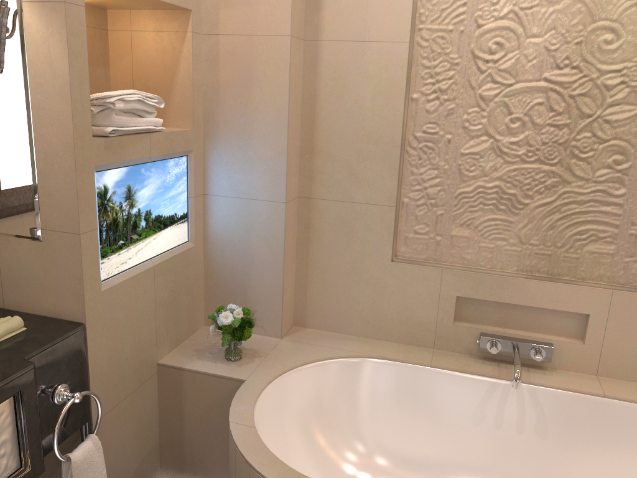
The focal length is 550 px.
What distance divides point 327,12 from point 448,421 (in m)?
1.68

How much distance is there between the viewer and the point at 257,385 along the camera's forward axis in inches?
78.9

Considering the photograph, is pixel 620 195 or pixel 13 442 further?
pixel 620 195

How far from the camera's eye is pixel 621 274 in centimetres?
211

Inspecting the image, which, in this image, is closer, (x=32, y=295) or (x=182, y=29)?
(x=32, y=295)

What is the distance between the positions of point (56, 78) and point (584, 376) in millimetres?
2139

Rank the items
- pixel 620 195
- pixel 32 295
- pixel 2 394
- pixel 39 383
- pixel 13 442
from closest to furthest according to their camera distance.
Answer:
pixel 2 394
pixel 13 442
pixel 39 383
pixel 32 295
pixel 620 195

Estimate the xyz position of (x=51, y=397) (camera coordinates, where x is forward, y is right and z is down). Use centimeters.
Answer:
(159, -77, 46)

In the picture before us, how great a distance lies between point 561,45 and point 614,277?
0.89 m

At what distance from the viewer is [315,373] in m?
2.22

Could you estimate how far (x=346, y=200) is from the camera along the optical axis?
7.62ft

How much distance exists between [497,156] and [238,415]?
1352 millimetres

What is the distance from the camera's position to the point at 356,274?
93.9 inches

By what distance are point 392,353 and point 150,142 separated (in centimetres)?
127

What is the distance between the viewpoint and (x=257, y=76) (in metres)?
2.15

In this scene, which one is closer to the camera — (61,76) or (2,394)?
(2,394)

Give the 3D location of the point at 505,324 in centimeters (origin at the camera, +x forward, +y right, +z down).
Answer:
(229, 78, 36)

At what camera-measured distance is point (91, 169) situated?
1646 mm

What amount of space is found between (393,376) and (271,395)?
0.53m

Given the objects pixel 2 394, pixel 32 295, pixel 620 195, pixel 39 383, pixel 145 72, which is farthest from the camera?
pixel 145 72

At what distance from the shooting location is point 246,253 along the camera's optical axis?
2344 millimetres

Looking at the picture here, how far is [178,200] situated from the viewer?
2190 mm

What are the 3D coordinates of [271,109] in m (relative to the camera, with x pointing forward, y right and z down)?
(2.17, -0.18, -0.51)
